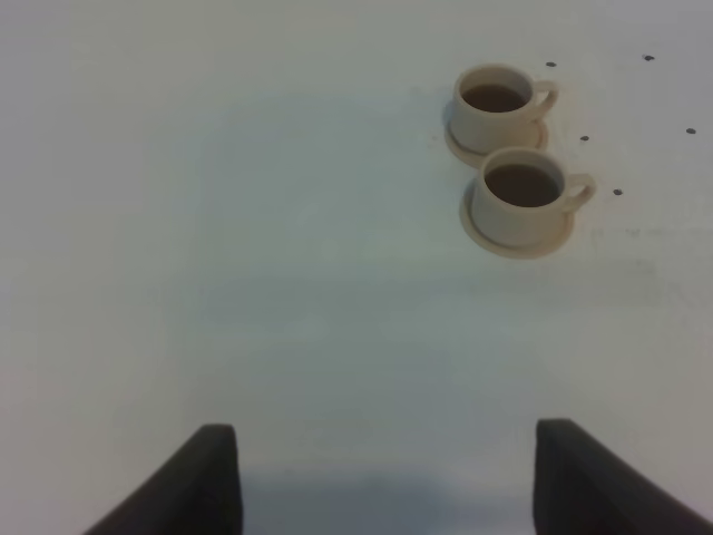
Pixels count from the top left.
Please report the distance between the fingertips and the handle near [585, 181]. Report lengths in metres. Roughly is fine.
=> 0.32 metres
